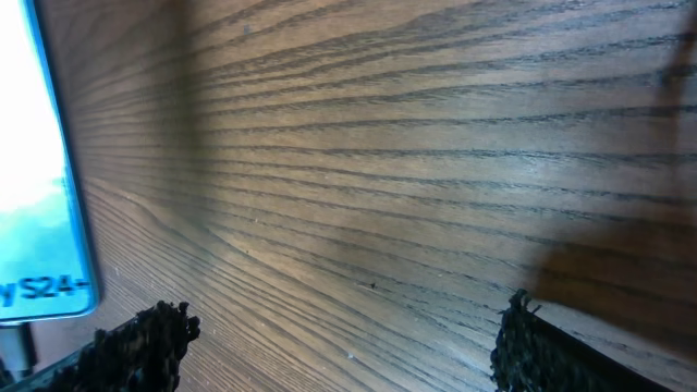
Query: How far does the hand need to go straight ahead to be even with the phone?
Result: Around 4.5 centimetres.
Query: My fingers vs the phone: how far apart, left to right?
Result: Left by 12.3 centimetres.
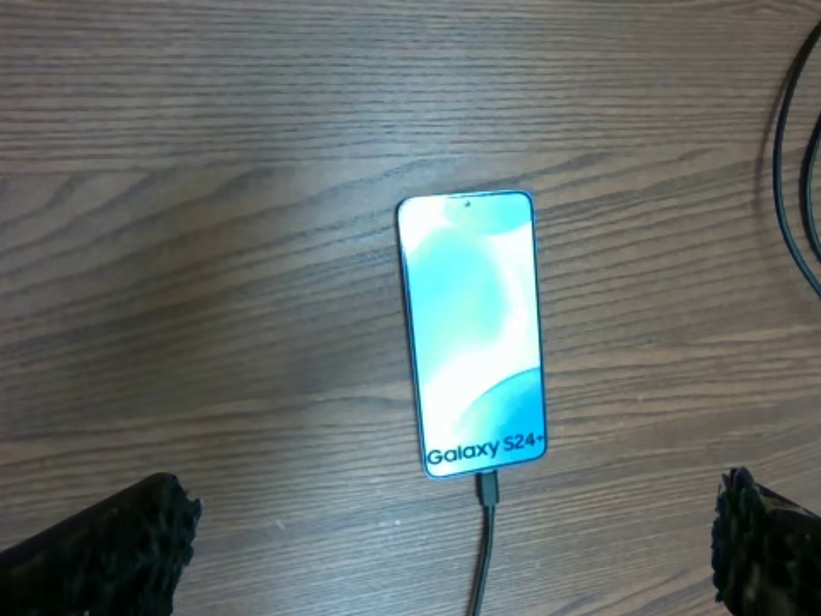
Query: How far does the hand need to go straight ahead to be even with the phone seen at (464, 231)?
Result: Around 21.7 centimetres.
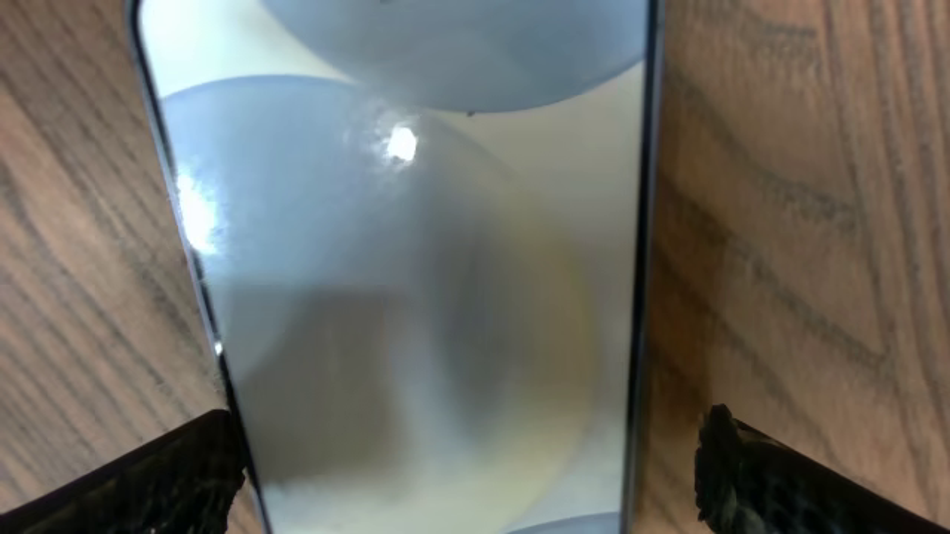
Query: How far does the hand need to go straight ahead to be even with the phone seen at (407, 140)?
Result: Around 0.8 centimetres.
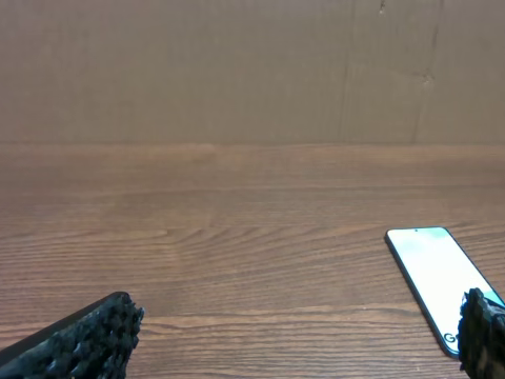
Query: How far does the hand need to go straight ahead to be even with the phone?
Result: Around 19.7 centimetres.
